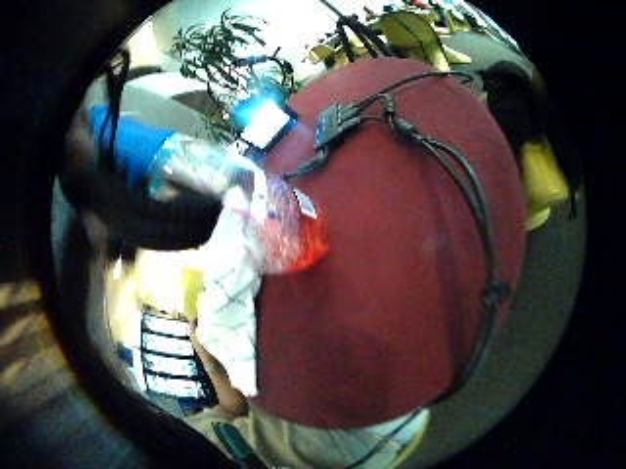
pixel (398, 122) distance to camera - 97 mm.
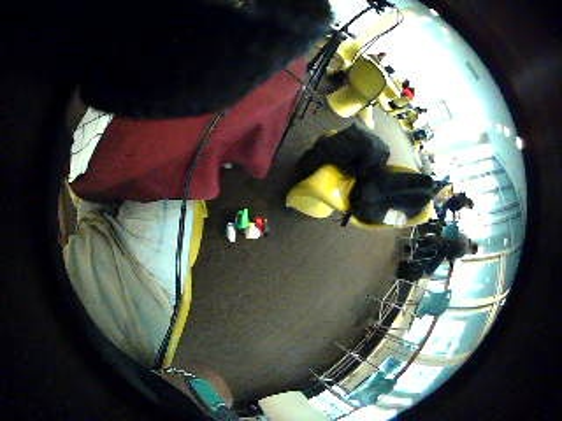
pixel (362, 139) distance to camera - 589 mm.
